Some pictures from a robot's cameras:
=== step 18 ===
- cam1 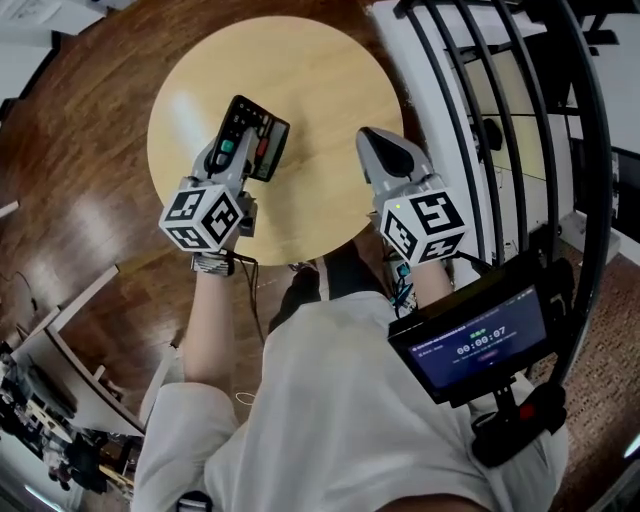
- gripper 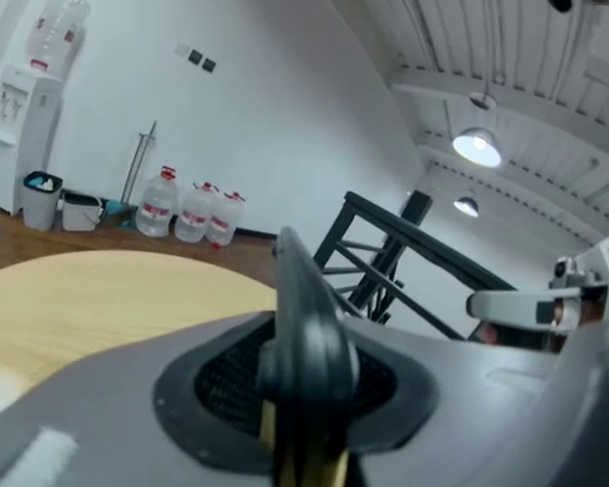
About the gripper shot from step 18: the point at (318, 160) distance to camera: 2.25 m
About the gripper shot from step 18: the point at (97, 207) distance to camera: 0.91 m
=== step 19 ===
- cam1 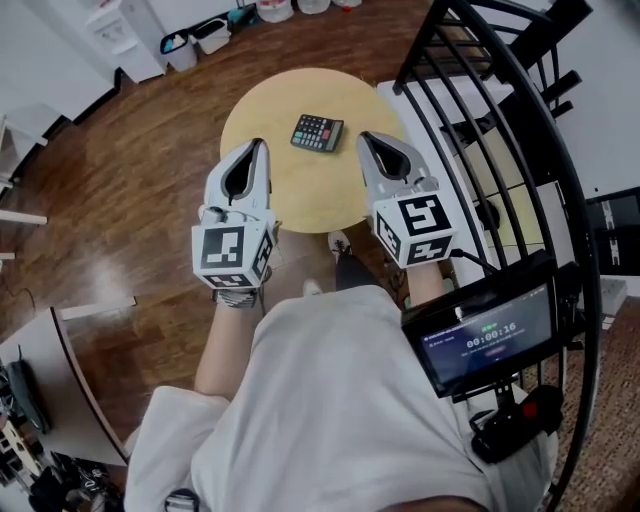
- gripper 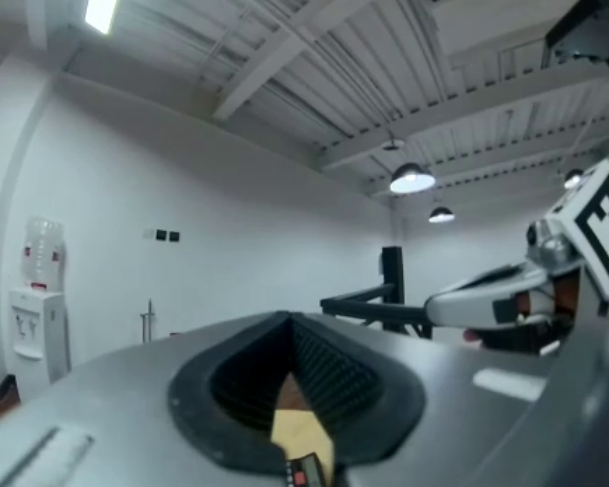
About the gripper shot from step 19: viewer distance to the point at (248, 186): 2.14 m
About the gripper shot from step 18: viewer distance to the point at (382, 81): 2.11 m
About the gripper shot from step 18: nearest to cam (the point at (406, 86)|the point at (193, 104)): the point at (193, 104)
